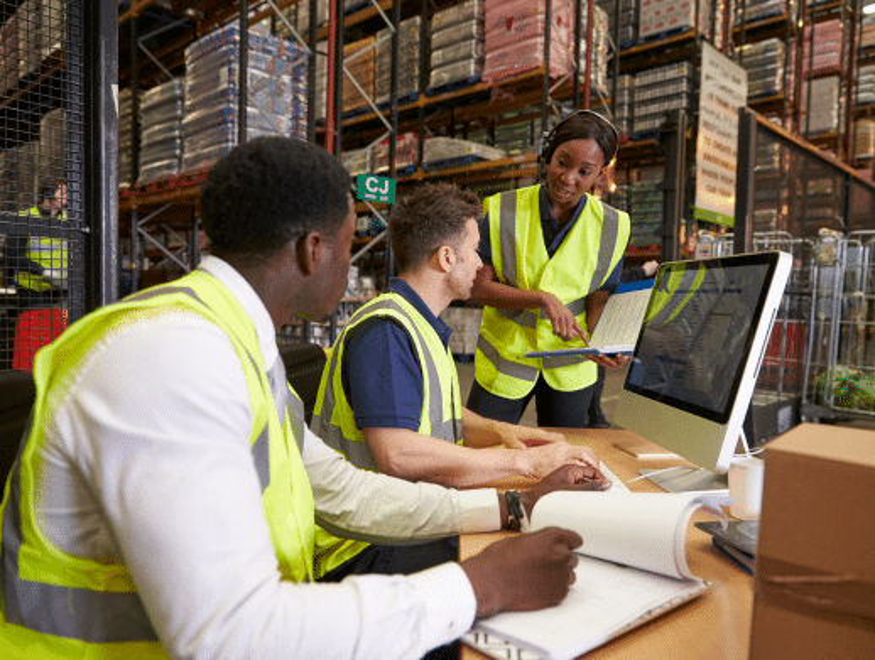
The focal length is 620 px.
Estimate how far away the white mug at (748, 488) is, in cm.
114.3
